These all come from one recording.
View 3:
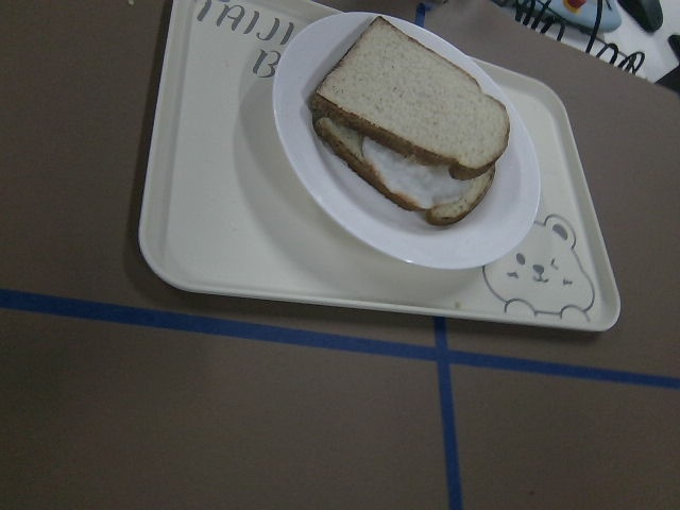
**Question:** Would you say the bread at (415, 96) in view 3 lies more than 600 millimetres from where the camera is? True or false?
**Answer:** false

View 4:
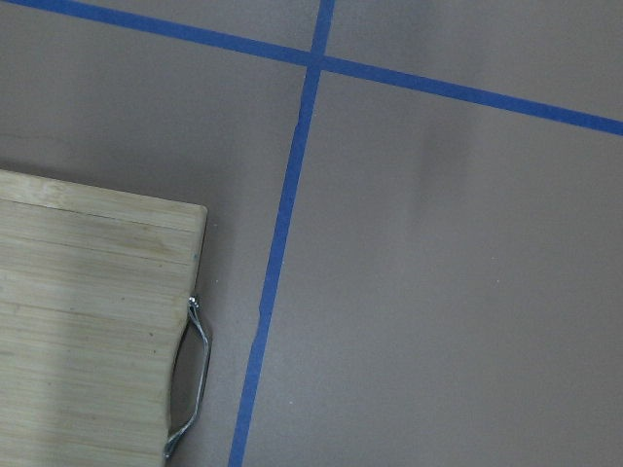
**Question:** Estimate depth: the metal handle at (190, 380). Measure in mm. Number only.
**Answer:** 327

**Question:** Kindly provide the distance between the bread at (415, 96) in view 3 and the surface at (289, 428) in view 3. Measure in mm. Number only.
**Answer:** 249

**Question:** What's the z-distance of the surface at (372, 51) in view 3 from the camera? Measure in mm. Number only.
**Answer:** 372

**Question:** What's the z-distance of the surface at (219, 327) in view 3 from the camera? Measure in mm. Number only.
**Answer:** 294

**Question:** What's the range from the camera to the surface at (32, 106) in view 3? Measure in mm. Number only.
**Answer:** 300

